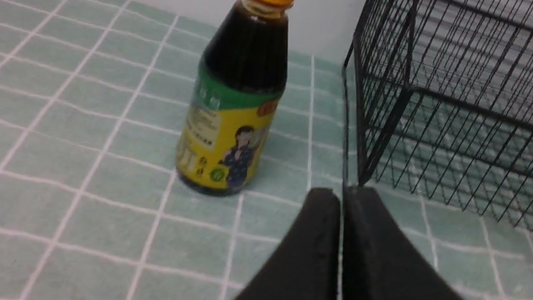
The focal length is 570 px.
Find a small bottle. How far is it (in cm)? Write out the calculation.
Pixel: (244, 58)
Endpoints: (209, 42), (287, 68)
Size in pixels = √((287 − 209)² + (68 − 42)²) = 82 px
Real size ≈ 5.0 cm
Depth = focal length × real size ÷ size in pixels = 570 × 5.0 ÷ 82 = 34.8 cm
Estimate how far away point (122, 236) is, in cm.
33.1
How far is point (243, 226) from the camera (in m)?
0.37
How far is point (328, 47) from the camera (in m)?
0.61
